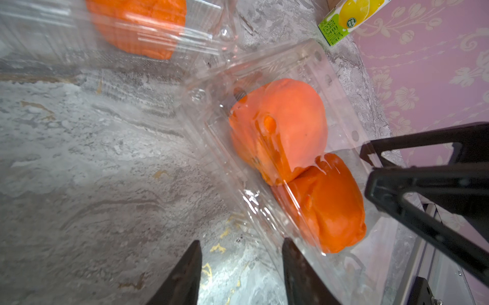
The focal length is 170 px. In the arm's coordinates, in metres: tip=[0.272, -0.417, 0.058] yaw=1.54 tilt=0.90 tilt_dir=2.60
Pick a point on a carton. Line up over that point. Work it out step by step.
Carton: pixel (343, 21)
Spot straight below the gripper: (211, 234)
Offset right in the picture ≈ 0.196 m
Offset up in the picture ≈ 0.287 m
Picture right, in the arm's axes = (cos(yaw), sin(yaw)) = (cos(1.54), sin(1.54)) = (0.031, 1.000)
Picture up, in the arm's axes = (-sin(yaw), cos(yaw)) = (-1.000, 0.031)
Move = offset right · picture right + offset up · picture up = 0.196 · (0.031, 1.000) + 0.287 · (-1.000, 0.031) = (-0.281, 0.205) m
New position = tip + move = (0.272, -0.417) + (-0.281, 0.205) = (-0.009, -0.212) m
Length of the move = √((-0.281)² + 0.205²) = 0.348 m
Lined up already (within 0.02 m)? 0.348 ≥ 0.02, so no
